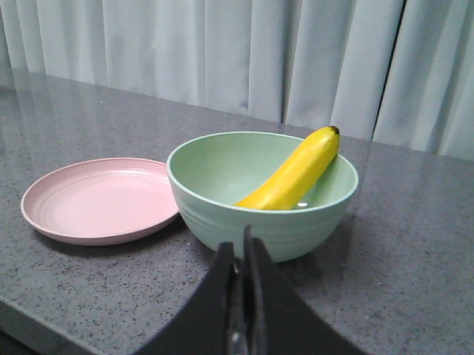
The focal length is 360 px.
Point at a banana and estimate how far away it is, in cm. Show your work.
Position in the image: (280, 192)
Opposite edges: (283, 163), (308, 190)
Size in the image = √((308 − 283)² + (190 − 163)²) = 37 px
Actual size ≈ 4.2 cm
Distance = focal length × actual size / size in the image = 360 × 4.2 / 37 = 40.9 cm
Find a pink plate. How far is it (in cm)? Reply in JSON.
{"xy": [109, 201], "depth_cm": 47.6}
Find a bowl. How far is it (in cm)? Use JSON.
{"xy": [215, 169], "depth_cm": 46.4}
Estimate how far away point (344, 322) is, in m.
0.324
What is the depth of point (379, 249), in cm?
42.5
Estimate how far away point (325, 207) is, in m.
0.308
